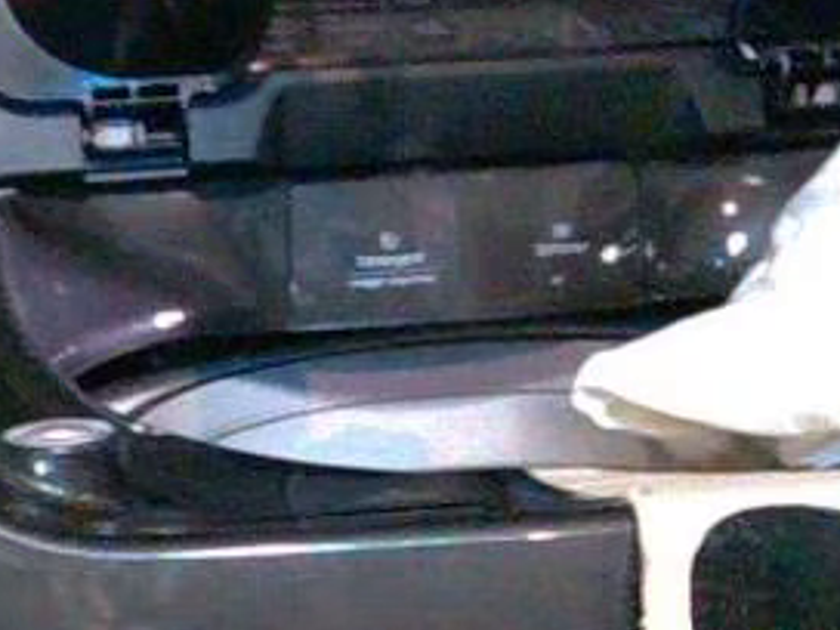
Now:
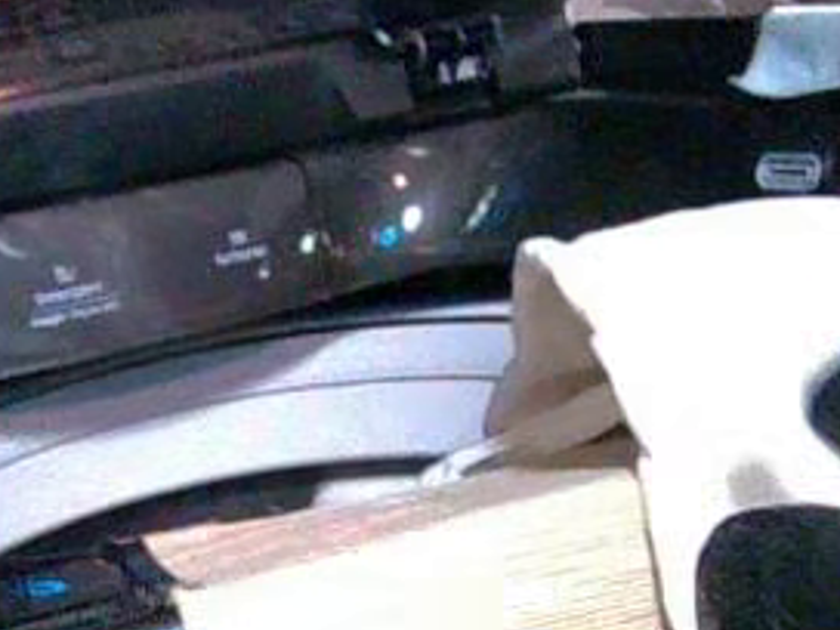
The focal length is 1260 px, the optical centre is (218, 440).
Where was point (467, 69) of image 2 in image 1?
[826, 94]
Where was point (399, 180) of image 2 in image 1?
[731, 201]
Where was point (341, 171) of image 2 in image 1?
[676, 180]
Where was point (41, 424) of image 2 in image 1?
[334, 384]
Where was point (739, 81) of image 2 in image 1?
out of view
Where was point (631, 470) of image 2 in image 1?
out of view
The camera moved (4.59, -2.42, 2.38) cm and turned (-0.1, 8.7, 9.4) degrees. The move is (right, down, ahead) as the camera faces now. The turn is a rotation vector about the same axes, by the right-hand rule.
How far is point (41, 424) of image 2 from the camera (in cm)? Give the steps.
Same point in image 1: (334, 384)
Lens distortion: small
With the camera's turn undone = (334, 384) rotated by (0.1, -8.7, -9.4) degrees = (132, 379)
Parallax in x = 132 - 41 = 91 px
Pixels from centre = 132 - 218 = -86 px
Depth = (focal length × move right - pixels from centre × move ahead) / parallax = (1260 × 4.59 - (-86) × 2.38) / 91 = (5783.4 - (-204.68)) / 91 = 5988.08 / 91 = 65.8 cm
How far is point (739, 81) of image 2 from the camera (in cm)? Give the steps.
Same point in image 1: out of view, so can't triangulate
Depth by eye ≈ 51.8 cm
